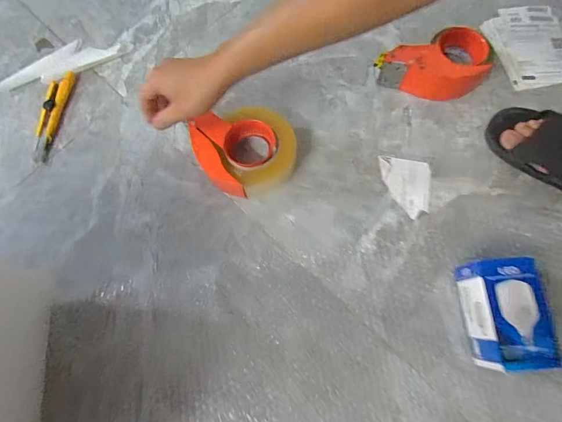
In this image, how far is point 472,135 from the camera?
22.07 inches

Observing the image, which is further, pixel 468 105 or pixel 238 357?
pixel 468 105

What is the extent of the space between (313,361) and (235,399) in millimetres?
118

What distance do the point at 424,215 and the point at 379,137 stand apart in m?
0.15

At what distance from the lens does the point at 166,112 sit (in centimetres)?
43.0

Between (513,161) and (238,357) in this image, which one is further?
(513,161)

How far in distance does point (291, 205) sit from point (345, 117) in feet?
0.60

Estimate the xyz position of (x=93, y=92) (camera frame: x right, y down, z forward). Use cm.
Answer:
(-34.0, -21.5, 61.8)

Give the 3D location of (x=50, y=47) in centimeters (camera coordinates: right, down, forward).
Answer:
(-44.1, -31.2, 65.2)

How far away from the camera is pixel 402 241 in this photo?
1.683 ft

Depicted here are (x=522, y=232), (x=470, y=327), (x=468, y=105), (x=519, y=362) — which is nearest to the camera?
(x=519, y=362)

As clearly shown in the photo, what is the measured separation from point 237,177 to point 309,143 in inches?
5.70

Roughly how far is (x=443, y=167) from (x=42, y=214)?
65.6cm

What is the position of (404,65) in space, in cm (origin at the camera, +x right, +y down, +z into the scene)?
(19.8, -23.2, 54.4)

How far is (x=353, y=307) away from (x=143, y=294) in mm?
309

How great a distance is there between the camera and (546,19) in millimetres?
626

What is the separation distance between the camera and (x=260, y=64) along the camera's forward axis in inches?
14.67

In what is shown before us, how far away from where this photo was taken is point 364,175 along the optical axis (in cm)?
54.9

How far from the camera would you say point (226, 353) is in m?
0.48

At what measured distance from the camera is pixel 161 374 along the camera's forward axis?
480 millimetres

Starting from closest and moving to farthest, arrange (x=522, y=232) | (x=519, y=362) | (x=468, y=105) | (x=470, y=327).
1. (x=519, y=362)
2. (x=470, y=327)
3. (x=522, y=232)
4. (x=468, y=105)

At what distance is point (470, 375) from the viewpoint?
0.46 metres

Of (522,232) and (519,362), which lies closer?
(519,362)
